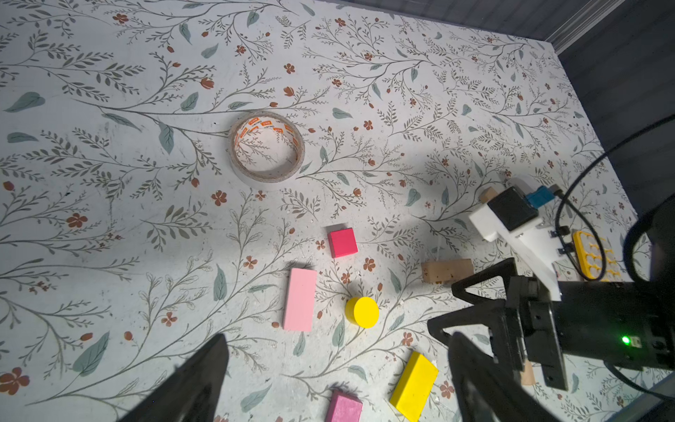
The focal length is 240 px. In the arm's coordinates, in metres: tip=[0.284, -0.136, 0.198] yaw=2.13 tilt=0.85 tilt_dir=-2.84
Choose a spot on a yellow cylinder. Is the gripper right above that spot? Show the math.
Yellow cylinder: pixel (362, 311)
Where the gripper would land: (291, 321)
Offset right in the picture ≈ 0.074 m
Offset up in the picture ≈ 0.008 m
Picture right, in the arm's axes = (cos(yaw), sin(yaw)) = (cos(2.13), sin(2.13)) = (-0.531, 0.848)
Picture up, in the arm's axes = (-sin(yaw), cos(yaw)) = (-0.848, -0.531)
Move = offset right × picture right + offset up × picture up = 0.074 × (-0.531, 0.848) + 0.008 × (-0.848, -0.531) = (-0.046, 0.059) m
New position = tip + move = (0.284, -0.136) + (-0.046, 0.059) = (0.238, -0.077) m
Distance to move = √((-0.046)² + 0.059²) = 0.075 m
Lined up (within 0.02 m)? 0.075 ≥ 0.02, so no
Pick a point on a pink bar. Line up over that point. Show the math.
Pink bar: pixel (299, 315)
Where the gripper would land: (291, 321)
Offset right in the picture ≈ 0.007 m
Offset up in the picture ≈ 0.005 m
Picture right, in the arm's axes = (cos(yaw), sin(yaw)) = (cos(2.13), sin(2.13)) = (-0.531, 0.848)
Picture up, in the arm's axes = (-sin(yaw), cos(yaw)) = (-0.848, -0.531)
Move = offset right × picture right + offset up × picture up = 0.007 × (-0.531, 0.848) + 0.005 × (-0.848, -0.531) = (-0.008, 0.003) m
New position = tip + move = (0.284, -0.136) + (-0.008, 0.003) = (0.276, -0.133) m
Distance to move = √((-0.008)² + 0.003²) = 0.009 m
Lined up before the move (within 0.02 m)? 0.009 < 0.02, so yes
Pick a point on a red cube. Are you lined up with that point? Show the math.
Red cube: pixel (341, 239)
Where the gripper would land: (291, 321)
Offset right in the picture ≈ 0.054 m
Offset up in the picture ≈ 0.085 m
Picture right, in the arm's axes = (cos(yaw), sin(yaw)) = (cos(2.13), sin(2.13)) = (-0.531, 0.848)
Picture up, in the arm's axes = (-sin(yaw), cos(yaw)) = (-0.848, -0.531)
Move = offset right × picture right + offset up × picture up = 0.054 × (-0.531, 0.848) + 0.085 × (-0.848, -0.531) = (-0.101, 0.001) m
New position = tip + move = (0.284, -0.136) + (-0.101, 0.001) = (0.183, -0.135) m
Distance to move = √((-0.101)² + 0.001²) = 0.101 m
Lined up (within 0.02 m)? 0.101 ≥ 0.02, so no
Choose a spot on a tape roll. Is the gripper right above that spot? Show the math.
Tape roll: pixel (265, 139)
Where the gripper would land: (291, 321)
Offset right in the picture ≈ -0.045 m
Offset up in the picture ≈ 0.207 m
Picture right, in the arm's axes = (cos(yaw), sin(yaw)) = (cos(2.13), sin(2.13)) = (-0.531, 0.848)
Picture up, in the arm's axes = (-sin(yaw), cos(yaw)) = (-0.848, -0.531)
Move = offset right × picture right + offset up × picture up = -0.045 × (-0.531, 0.848) + 0.207 × (-0.848, -0.531) = (-0.152, -0.148) m
New position = tip + move = (0.284, -0.136) + (-0.152, -0.148) = (0.132, -0.284) m
Distance to move = √((-0.152)² + (-0.148)²) = 0.212 m
Lined up (within 0.02 m)? 0.212 ≥ 0.02, so no
